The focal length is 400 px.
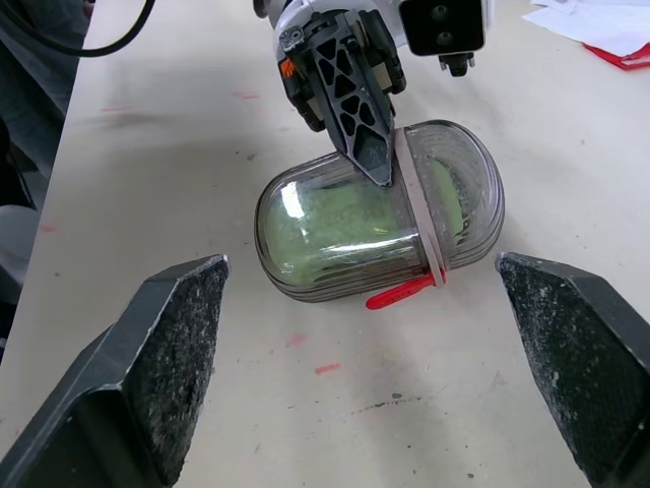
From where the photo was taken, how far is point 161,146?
0.888ft

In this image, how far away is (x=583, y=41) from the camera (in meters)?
0.394

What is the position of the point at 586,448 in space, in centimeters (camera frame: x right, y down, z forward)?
(4.6, 3.6, 6.9)

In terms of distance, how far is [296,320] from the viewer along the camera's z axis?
0.188 metres

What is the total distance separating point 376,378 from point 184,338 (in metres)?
0.117

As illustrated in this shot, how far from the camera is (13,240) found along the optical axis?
0.338 meters

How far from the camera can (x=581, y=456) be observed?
0.070 meters

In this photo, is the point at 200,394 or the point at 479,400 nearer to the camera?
the point at 200,394

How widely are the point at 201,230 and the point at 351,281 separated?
0.096 meters

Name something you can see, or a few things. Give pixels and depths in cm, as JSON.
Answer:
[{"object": "green soap", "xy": [340, 219], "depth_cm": 17.3}]

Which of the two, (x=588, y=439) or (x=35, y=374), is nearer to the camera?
(x=588, y=439)

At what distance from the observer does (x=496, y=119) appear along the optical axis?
1.036 feet

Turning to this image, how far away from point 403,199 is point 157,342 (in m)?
0.123

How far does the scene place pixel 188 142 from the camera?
27.6cm

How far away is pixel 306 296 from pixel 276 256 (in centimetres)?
2.4

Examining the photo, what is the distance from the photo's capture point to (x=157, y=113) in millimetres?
298

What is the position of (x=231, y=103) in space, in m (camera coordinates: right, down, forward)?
(-0.076, -0.111, 0.312)

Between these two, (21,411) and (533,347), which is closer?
(533,347)
